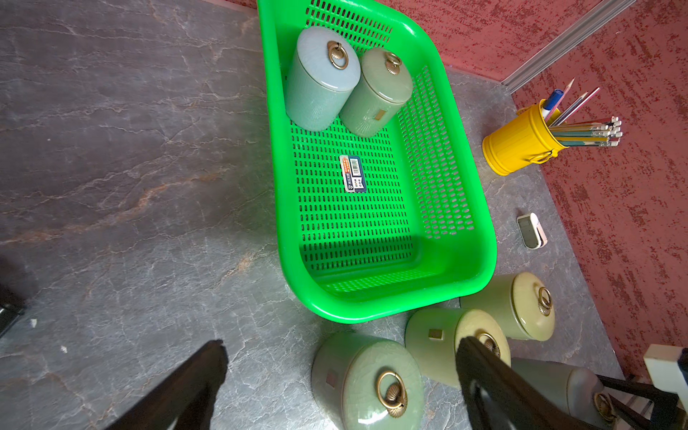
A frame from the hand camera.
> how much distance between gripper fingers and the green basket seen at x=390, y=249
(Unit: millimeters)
Something like 260mm.
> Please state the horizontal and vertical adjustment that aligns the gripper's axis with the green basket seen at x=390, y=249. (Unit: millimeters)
To line the gripper up with the green basket seen at x=390, y=249 in its own frame, it should move 71mm to the right and 111mm down.
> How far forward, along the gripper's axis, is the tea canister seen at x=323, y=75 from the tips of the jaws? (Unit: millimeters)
238mm along the approach axis.
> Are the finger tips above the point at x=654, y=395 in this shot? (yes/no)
Yes.
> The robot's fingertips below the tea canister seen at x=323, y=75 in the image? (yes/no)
Yes.
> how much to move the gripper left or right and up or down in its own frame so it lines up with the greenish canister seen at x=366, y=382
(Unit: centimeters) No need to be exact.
Move the gripper 2cm to the right and 11cm down.
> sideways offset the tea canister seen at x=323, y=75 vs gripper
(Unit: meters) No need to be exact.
That's 0.02m to the left.
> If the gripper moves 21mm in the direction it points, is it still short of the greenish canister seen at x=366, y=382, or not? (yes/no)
yes
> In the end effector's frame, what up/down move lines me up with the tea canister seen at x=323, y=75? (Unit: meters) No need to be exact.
The up/down offset of the tea canister seen at x=323, y=75 from the tool axis, in the gripper's frame, is 0.10m up.
